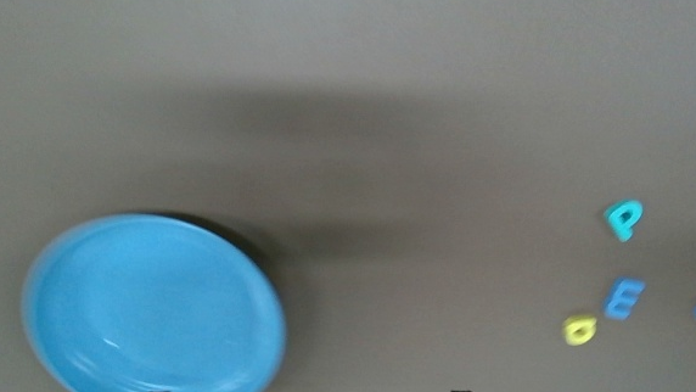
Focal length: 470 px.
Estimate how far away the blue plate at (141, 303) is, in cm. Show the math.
Actual span ≈ 20.3 cm
Edges: (23, 300), (285, 334)
Span in pixels = √((285 − 23)² + (334 − 300)²) = 264 px
Depth = focal length × actual span ÷ span in pixels = 470 × 20.3 ÷ 264 = 36.1 cm
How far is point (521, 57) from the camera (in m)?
0.332
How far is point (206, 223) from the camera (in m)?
0.370
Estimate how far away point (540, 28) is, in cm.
32.5
